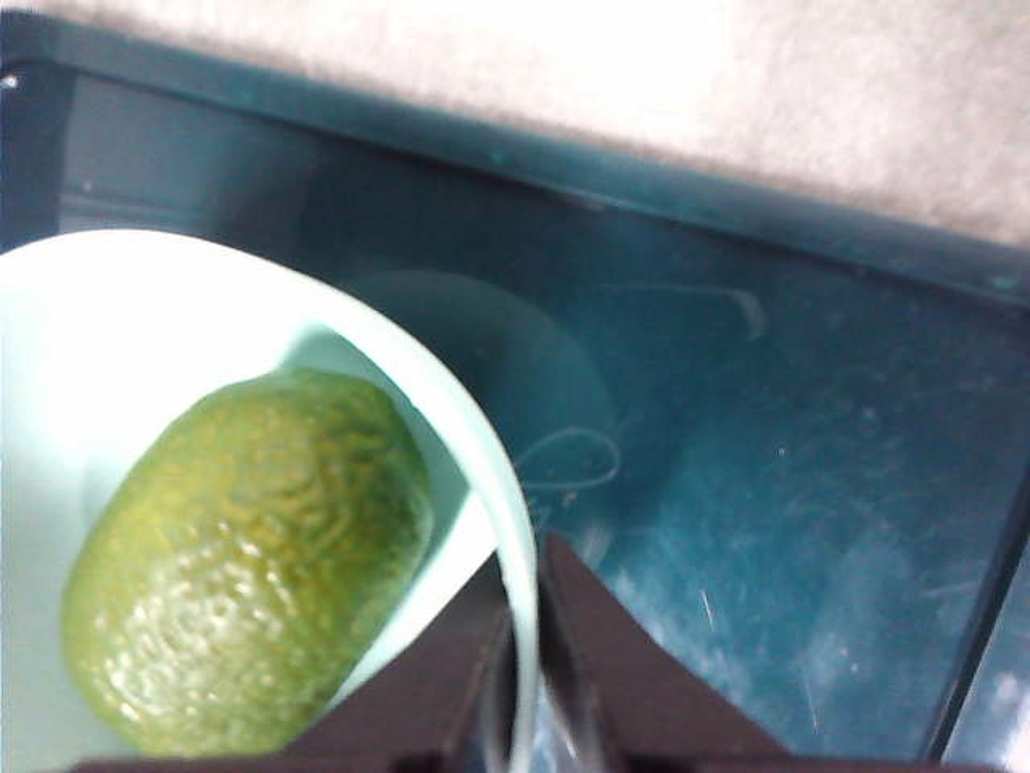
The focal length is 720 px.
How far is the dark tray near (773, 403) from where the picture was taken? Round it. Reply in plain English. -> Roughly 14 centimetres from the viewpoint.
How far is the dull green avocado near (242, 564) from where the picture was taken? Round it. Reply in plain English. -> Roughly 11 centimetres from the viewpoint.
For my lab report, what is the width of the dull green avocado near (242, 564)? Round it. Reply in plain English. -> roughly 5 centimetres
What is the distance between the dull green avocado near (242, 564) and the dark tray near (773, 403), measured point to point? Round it. Reply in plain English. -> Best guess: 10 centimetres.
